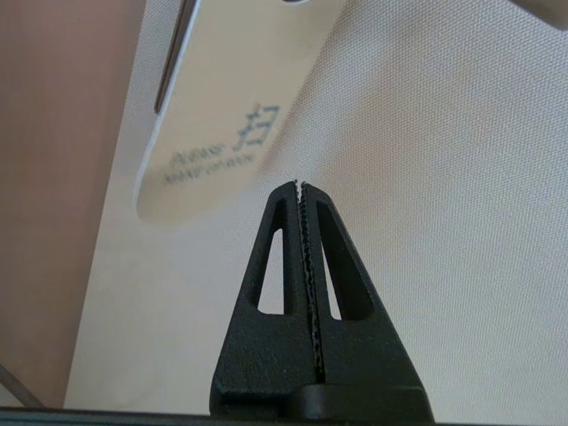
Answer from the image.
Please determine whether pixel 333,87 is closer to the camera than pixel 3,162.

yes

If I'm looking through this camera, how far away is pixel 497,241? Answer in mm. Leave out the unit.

242

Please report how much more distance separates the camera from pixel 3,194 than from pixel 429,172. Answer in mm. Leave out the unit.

262

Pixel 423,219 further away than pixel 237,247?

no

